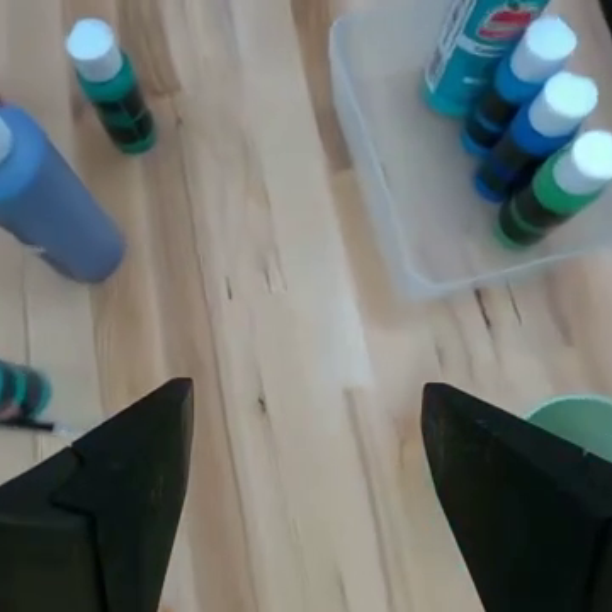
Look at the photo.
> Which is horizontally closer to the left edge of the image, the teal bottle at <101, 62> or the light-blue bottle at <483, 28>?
the teal bottle
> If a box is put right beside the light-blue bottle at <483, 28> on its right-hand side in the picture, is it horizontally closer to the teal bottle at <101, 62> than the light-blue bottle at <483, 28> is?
no
